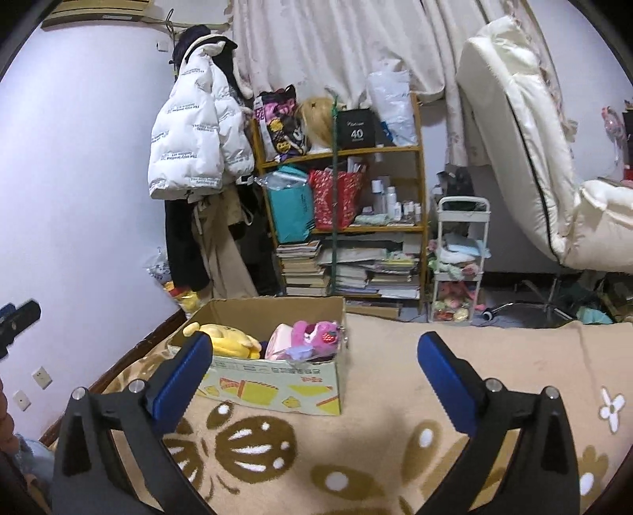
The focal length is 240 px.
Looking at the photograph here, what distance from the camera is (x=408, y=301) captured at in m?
1.109

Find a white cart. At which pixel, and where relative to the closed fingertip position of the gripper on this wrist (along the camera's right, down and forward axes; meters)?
[459,261], offset (0.538, -0.043, 0.675)

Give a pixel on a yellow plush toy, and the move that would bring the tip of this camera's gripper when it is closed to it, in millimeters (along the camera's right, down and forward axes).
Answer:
(227, 338), offset (-123, 69, 184)

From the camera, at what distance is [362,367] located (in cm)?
37.5

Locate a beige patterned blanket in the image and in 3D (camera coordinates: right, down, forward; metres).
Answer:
[395,376], at (0.128, 0.180, 0.345)

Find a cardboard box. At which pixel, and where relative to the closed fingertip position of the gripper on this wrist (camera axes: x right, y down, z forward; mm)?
[276, 386], offset (-50, 119, 147)

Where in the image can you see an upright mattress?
[514, 131]

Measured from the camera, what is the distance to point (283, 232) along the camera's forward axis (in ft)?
3.560

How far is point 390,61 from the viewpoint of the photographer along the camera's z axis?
2.456 feet

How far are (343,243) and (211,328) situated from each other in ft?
2.953

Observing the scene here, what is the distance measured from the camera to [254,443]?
260 mm

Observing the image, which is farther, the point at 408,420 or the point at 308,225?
the point at 308,225

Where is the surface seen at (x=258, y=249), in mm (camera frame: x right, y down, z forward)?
(-303, -70, 1266)

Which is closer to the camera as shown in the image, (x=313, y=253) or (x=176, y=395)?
(x=176, y=395)

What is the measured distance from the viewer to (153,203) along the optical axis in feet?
3.539

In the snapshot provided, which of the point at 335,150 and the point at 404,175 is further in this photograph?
the point at 404,175

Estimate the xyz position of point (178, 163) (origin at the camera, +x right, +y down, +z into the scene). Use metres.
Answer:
(-0.475, -0.344, 0.701)

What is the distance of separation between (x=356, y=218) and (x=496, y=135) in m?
0.706

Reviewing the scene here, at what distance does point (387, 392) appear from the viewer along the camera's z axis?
31.8 cm

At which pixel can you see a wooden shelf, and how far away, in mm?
(369, 229), 1003 mm

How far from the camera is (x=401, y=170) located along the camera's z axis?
1.096 metres

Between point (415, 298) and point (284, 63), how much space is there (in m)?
1.353

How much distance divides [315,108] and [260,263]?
82.2cm
